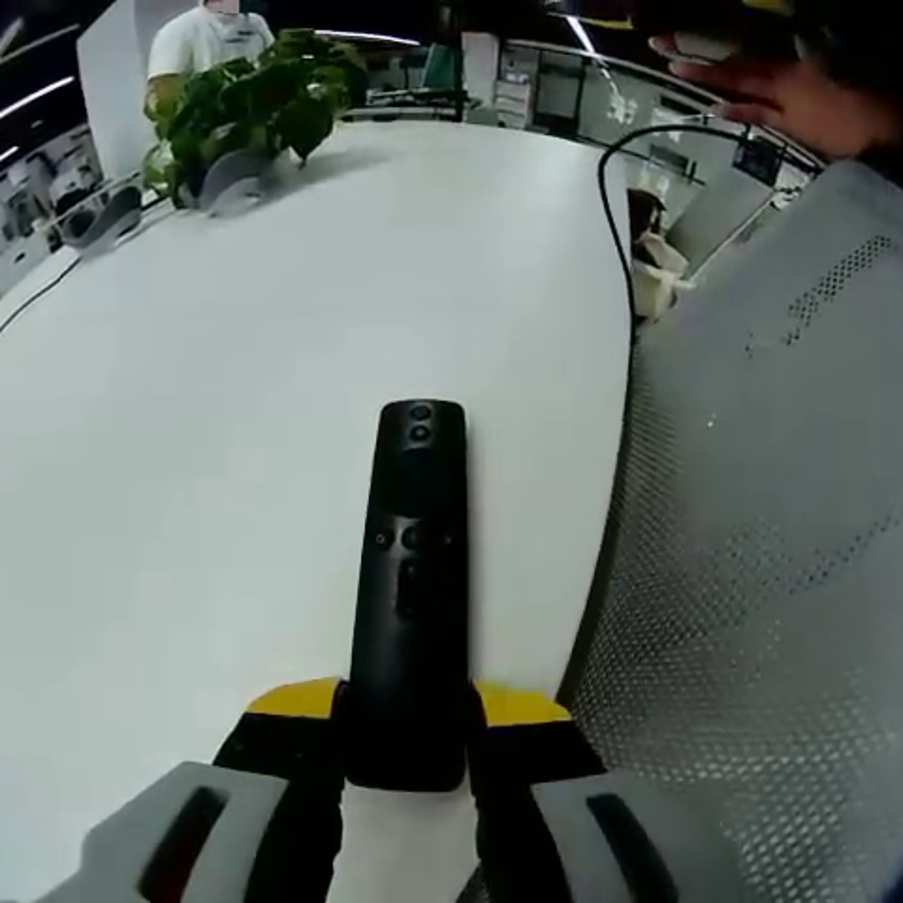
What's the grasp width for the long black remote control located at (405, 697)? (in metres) It's about 0.034 metres across.
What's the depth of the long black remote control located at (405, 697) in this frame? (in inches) The long black remote control located at (405, 697) sits about 4.1 inches away.
